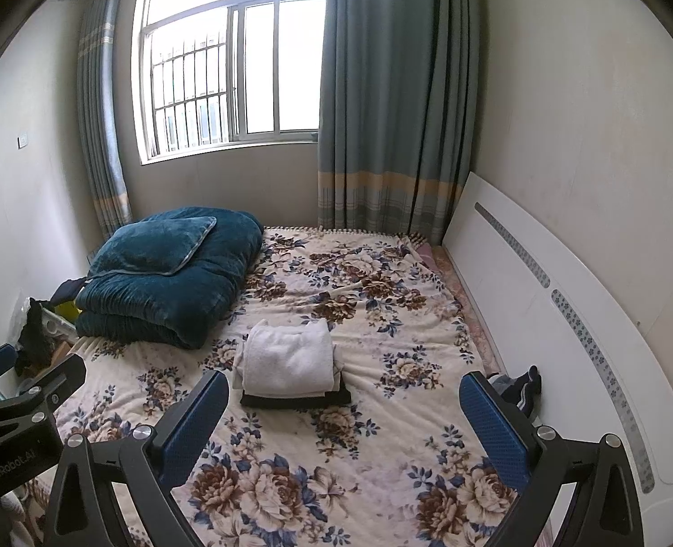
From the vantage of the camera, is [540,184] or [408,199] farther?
[408,199]

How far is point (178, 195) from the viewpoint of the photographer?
1.756 m

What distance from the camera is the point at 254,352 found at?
2.434 feet

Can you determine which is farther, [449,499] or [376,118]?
[376,118]

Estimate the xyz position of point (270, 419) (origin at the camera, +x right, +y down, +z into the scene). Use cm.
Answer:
(-19.7, 42.2, 71.1)

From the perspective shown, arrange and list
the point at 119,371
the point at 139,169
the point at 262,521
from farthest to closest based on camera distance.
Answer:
1. the point at 139,169
2. the point at 119,371
3. the point at 262,521

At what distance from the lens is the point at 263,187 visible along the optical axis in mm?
1737

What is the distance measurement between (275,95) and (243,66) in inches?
13.03

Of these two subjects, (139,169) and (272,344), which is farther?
(139,169)

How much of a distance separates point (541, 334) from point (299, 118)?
5.767 feet

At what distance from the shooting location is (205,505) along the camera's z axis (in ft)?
1.494

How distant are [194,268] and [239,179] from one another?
952 mm

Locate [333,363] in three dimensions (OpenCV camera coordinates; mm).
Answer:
(-9, 256, 756)

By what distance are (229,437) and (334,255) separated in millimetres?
989

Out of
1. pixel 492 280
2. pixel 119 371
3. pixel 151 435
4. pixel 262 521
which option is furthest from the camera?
pixel 492 280

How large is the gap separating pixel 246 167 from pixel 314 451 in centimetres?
165.6

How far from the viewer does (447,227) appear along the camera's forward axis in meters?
1.710

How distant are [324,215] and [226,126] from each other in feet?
3.248

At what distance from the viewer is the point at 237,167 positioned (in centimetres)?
166.3

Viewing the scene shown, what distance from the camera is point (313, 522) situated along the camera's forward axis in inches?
18.03

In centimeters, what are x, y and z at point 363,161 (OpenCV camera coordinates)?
(15.8, -67.8, 156.1)

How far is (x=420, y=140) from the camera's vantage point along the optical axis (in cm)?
143.2

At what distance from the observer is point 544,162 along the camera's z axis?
80.8cm
